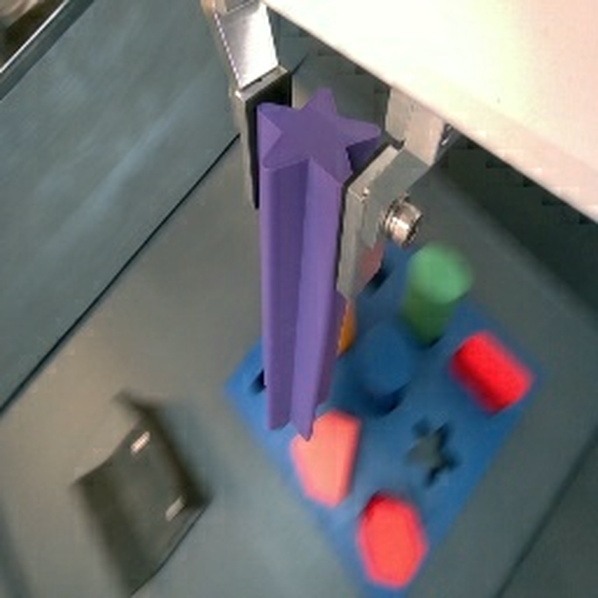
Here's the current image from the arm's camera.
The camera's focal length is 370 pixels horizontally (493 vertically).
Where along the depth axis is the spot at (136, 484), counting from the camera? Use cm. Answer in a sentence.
The camera sees the spot at (136, 484) at a depth of 43.2 cm.
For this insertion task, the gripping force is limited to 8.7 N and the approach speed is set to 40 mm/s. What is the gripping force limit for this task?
8.7 N
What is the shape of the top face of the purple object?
The top face of the purple object is star-shaped.
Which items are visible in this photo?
The photo shows metal gripper jaws, a purple peg, a blue board with green, blue, orange and red pieces, and a dark object on a grey surface.
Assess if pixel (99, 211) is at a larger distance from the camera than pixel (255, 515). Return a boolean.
True
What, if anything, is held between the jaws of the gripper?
The gripper is holding a long purple peg.
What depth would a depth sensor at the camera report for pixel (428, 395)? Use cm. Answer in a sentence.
The estimated depth of pixel (428, 395) from the camera is 36.0 cm.
